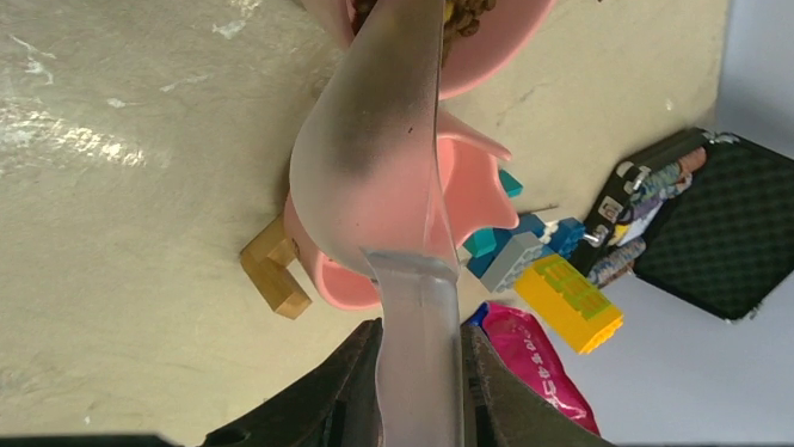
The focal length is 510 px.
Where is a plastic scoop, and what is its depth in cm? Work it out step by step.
Position in the image: (365, 187)
Opposite edges: (318, 244), (452, 239)
Apparent size = sqrt((452 - 318)**2 + (244 - 239)**2) = 134 px
Actual size ~ 3.5 cm
Distance from the camera = focal length * actual size / apparent size = 510 * 3.5 / 134 = 13.3 cm
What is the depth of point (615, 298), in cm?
99.7
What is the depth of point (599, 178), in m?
0.617
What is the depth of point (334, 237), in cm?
13.1
